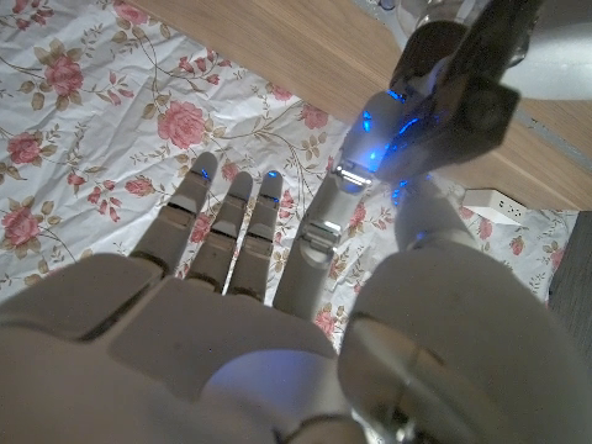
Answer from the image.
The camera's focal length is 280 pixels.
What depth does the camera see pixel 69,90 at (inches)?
That's 17.0 in.
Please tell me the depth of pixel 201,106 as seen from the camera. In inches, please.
Roughly 19.9 in from the viewpoint.
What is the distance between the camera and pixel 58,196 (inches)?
It's 16.9 in away.
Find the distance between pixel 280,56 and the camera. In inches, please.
Somewhere near 18.2 in.
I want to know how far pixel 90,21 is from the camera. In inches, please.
Pixel 90,21 sits about 17.3 in away.
